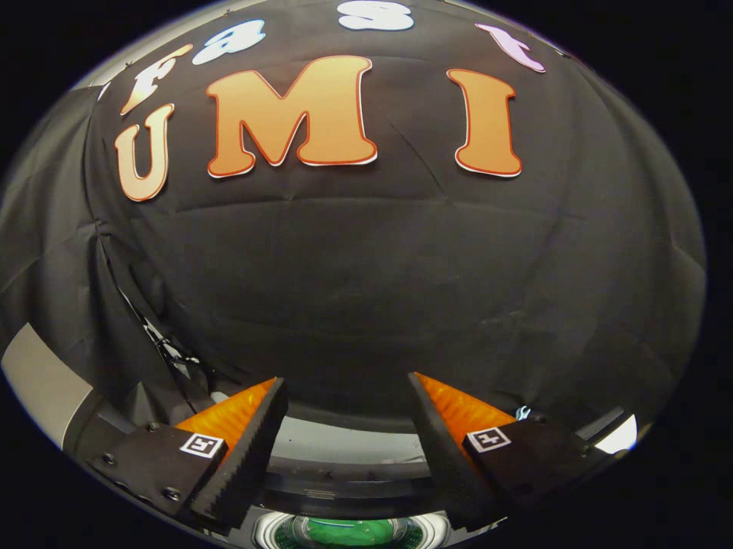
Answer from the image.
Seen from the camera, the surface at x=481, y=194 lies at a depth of 466 mm.
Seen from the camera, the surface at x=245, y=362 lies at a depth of 817 mm.
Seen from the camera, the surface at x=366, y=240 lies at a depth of 531 mm.
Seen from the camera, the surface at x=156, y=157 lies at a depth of 437 mm.
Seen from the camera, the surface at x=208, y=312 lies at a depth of 714 mm.
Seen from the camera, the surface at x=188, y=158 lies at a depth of 448 mm.
